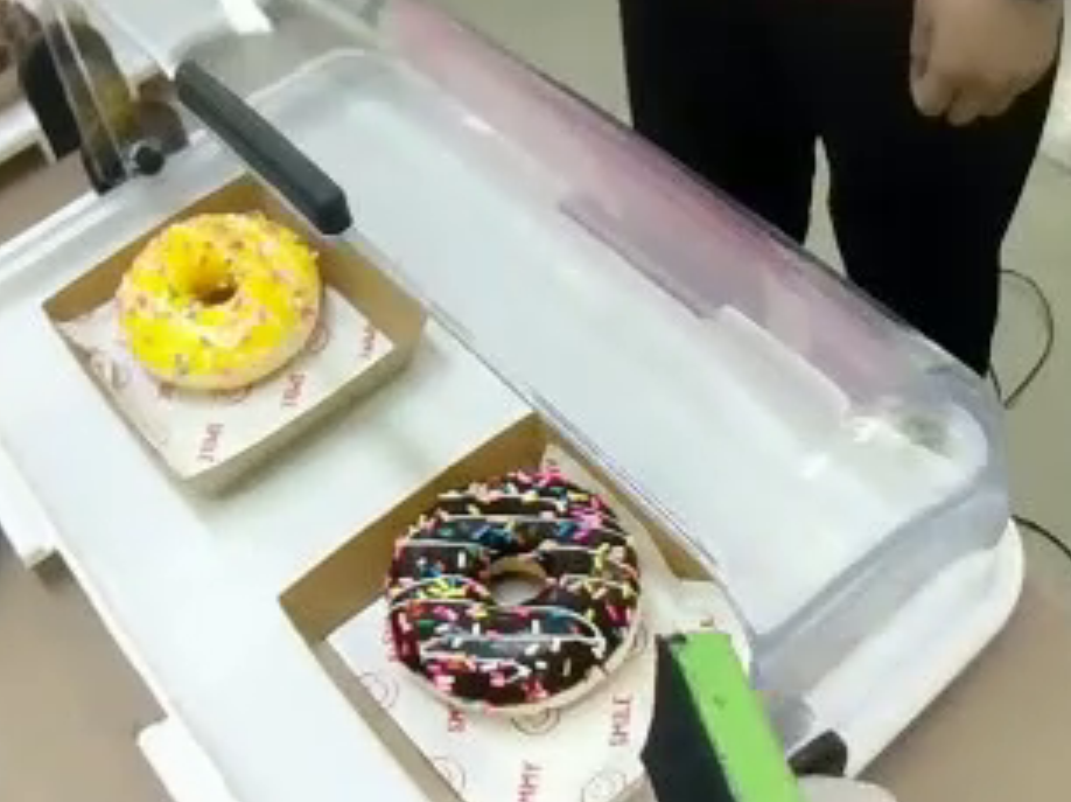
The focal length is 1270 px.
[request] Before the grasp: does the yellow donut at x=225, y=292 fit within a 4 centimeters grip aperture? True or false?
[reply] False.
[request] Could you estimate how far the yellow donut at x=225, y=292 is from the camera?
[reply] Roughly 59.7 centimeters.
